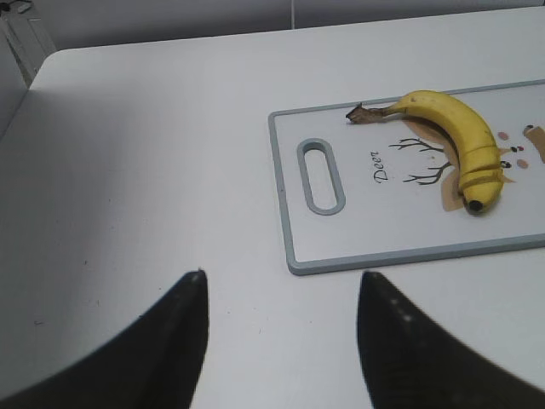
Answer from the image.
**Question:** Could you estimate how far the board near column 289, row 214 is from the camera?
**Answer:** 42.4cm

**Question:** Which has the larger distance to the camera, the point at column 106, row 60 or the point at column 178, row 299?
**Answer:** the point at column 106, row 60

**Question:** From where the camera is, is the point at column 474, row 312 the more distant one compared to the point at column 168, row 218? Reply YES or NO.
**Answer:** NO

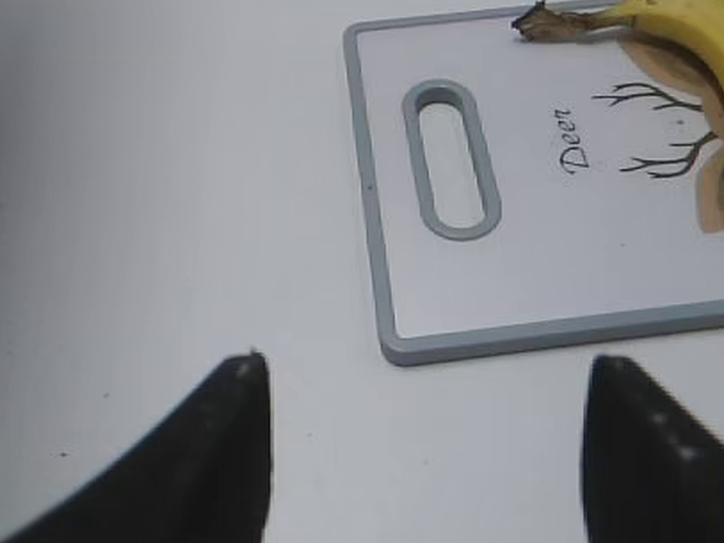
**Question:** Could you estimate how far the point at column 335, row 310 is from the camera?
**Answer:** 40.7cm

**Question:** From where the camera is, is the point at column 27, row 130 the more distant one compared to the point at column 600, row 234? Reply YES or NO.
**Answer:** YES

